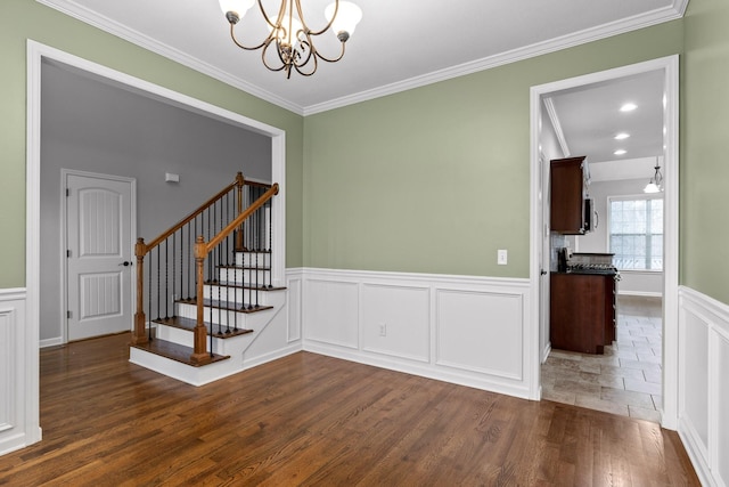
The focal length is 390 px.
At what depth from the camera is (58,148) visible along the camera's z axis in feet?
14.6

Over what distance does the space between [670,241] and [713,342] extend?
3.07 feet

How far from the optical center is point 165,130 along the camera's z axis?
5.48 metres

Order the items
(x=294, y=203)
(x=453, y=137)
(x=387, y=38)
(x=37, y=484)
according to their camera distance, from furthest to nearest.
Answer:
1. (x=294, y=203)
2. (x=453, y=137)
3. (x=387, y=38)
4. (x=37, y=484)

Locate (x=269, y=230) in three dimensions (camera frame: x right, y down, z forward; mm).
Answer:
(-1110, -146, 4547)

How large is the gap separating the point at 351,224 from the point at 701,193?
2736mm

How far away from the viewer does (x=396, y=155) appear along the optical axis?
3.71 metres

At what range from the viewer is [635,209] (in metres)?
9.11

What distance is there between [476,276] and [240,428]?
2087 mm

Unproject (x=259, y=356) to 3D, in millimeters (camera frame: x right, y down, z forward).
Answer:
(-1013, 1084, 3748)

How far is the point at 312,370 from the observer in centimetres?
362

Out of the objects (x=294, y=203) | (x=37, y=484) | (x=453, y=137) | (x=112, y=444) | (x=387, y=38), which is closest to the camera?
(x=37, y=484)

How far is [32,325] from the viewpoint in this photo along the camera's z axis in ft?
7.57

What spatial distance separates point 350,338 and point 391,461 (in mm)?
1857

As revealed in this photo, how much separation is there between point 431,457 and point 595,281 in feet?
9.82

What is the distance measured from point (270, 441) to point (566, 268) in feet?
13.8

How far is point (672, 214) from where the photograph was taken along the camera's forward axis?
8.11 feet

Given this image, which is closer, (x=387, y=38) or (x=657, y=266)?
(x=387, y=38)

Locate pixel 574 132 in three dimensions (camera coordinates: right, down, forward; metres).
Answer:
(2.76, -1.45, 5.12)

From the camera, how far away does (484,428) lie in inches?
99.4

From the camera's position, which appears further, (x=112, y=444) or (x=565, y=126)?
(x=565, y=126)

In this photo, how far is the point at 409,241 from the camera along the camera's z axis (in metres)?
3.63

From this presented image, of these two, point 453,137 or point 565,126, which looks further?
point 565,126
